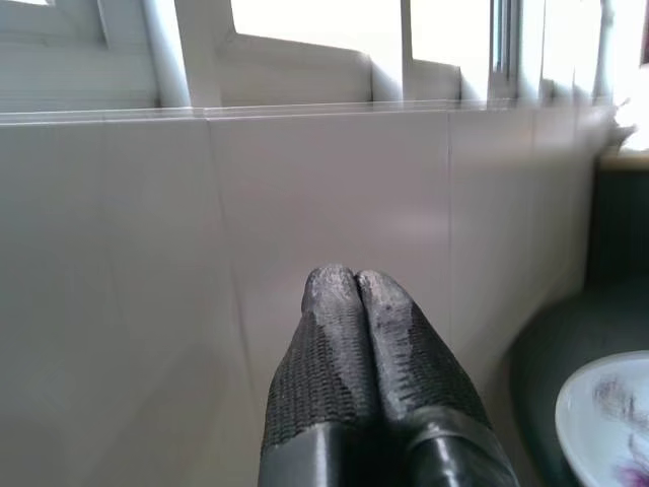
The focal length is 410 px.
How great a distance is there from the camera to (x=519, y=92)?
64.1 centimetres

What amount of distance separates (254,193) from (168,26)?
10.7 centimetres

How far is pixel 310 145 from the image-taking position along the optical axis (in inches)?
7.58

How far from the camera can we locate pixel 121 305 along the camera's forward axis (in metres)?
0.134

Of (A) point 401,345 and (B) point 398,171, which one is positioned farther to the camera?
(B) point 398,171

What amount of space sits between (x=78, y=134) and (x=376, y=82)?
0.282 m

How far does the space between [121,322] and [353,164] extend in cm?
13.4

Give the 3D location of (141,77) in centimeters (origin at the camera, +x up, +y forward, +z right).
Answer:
(8.5, 21.2, -9.6)

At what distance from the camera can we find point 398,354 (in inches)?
2.48

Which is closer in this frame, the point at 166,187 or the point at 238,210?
the point at 166,187

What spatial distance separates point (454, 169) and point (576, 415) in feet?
0.660

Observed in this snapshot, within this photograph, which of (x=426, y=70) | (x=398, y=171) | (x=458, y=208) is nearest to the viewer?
(x=398, y=171)

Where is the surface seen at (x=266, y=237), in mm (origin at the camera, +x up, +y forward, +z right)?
(2, 178, -26)

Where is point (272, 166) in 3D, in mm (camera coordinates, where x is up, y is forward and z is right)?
(33, 176, -23)

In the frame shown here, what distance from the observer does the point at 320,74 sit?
31.0cm

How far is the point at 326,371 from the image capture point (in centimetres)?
6.1

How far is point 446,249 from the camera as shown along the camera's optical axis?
31.5cm

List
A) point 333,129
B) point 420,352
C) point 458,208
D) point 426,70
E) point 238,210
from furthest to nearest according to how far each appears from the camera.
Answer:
point 426,70 > point 458,208 > point 333,129 > point 238,210 > point 420,352

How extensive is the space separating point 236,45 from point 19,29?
11.1cm

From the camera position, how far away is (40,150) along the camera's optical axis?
0.372 ft

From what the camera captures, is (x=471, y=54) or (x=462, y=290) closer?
(x=462, y=290)

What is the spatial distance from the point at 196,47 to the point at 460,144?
0.197m

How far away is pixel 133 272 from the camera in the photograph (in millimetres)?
136
